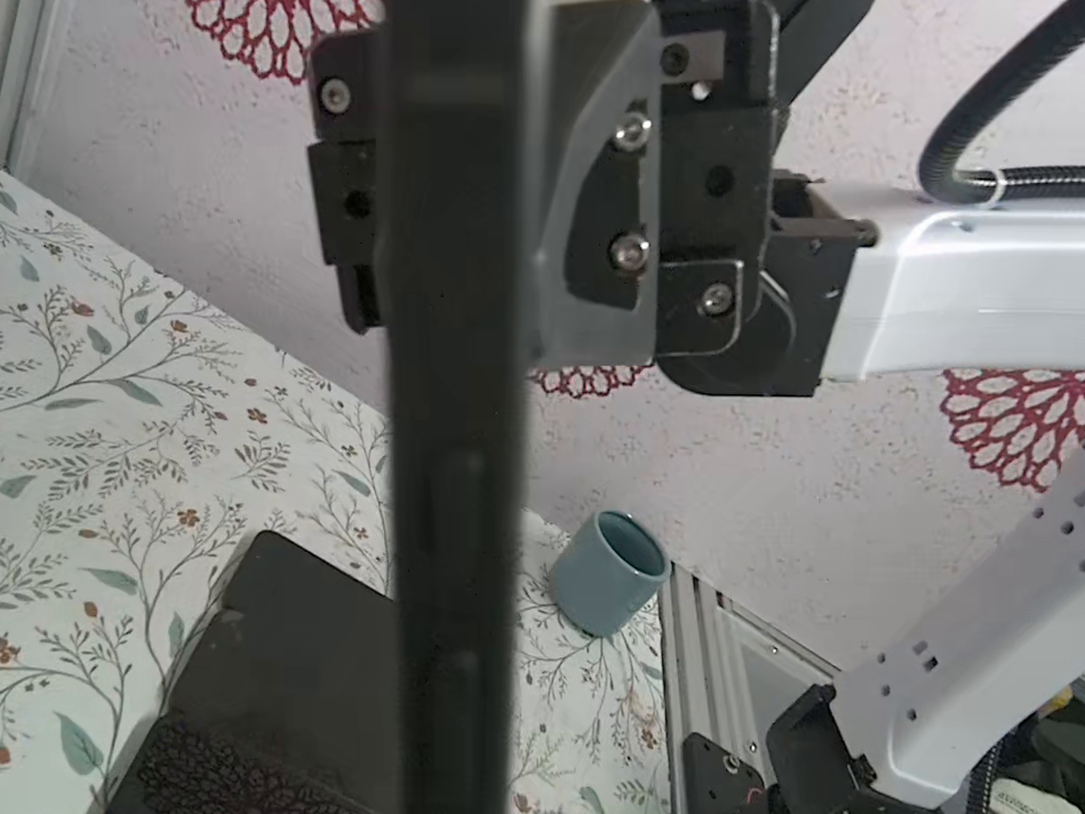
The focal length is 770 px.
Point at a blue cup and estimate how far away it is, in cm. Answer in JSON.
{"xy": [612, 569], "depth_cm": 59.8}
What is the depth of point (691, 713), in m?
0.621
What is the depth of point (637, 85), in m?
0.137
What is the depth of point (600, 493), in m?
0.767
